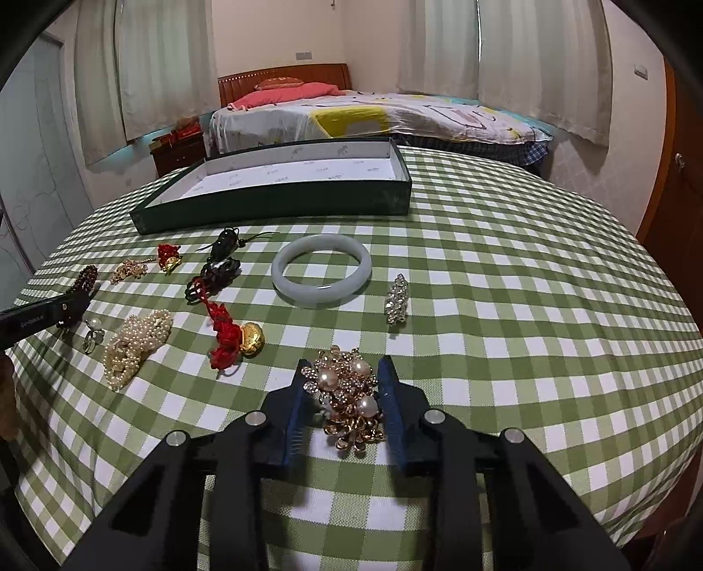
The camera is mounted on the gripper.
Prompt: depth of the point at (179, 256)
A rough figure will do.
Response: 216 mm.

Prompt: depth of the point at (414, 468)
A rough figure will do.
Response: 63 mm.

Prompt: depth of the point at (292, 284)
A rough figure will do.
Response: 163 mm.

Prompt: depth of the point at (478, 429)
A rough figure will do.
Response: 101 mm.

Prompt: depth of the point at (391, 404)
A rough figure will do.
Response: 87 mm.

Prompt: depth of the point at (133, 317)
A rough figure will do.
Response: 153 mm.

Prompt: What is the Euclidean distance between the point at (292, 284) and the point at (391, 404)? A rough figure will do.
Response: 101 mm.

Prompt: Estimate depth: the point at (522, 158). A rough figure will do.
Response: 980 mm.

